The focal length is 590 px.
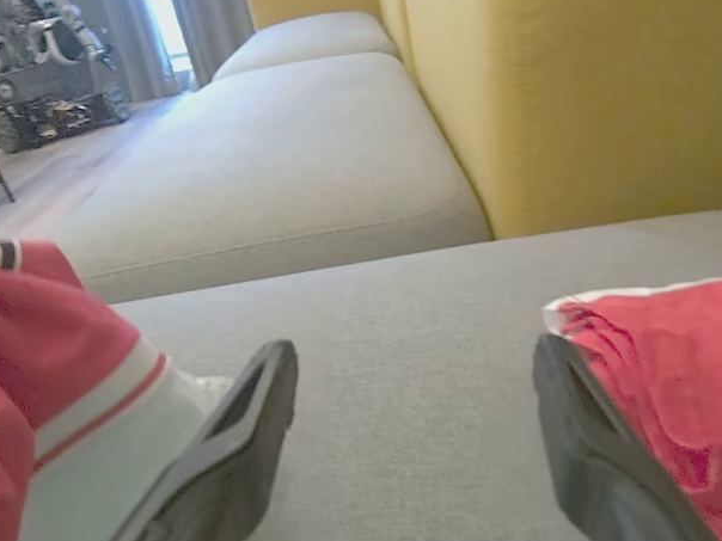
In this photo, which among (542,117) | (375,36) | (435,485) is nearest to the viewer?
(435,485)

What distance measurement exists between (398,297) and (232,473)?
0.337 meters

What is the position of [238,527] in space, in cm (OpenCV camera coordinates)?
(-1.7, 3.5, 7.8)

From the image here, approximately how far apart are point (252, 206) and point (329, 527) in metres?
0.512

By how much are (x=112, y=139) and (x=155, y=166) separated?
7.628 ft

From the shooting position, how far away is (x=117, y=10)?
361.5 cm

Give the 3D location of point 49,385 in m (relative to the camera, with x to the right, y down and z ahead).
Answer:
(-0.099, 0.037, 0.192)

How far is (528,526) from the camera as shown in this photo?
9.14 inches

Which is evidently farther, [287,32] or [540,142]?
[287,32]

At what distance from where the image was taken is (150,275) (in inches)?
26.71

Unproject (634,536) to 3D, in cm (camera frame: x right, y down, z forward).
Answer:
(3.3, 3.2, 6.7)

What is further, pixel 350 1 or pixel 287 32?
pixel 350 1

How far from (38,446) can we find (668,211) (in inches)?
23.67

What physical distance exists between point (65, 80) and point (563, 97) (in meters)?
3.364

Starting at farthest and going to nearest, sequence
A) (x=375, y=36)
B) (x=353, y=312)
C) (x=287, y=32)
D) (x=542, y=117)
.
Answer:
(x=287, y=32), (x=375, y=36), (x=542, y=117), (x=353, y=312)

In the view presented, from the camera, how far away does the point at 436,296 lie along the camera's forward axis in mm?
404

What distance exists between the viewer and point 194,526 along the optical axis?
7.0 cm

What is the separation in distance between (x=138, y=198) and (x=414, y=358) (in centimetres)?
57.0

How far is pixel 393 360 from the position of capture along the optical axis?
34.5 cm

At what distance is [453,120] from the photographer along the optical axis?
2.843 feet

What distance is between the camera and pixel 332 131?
912mm

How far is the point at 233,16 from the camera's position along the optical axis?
3659mm
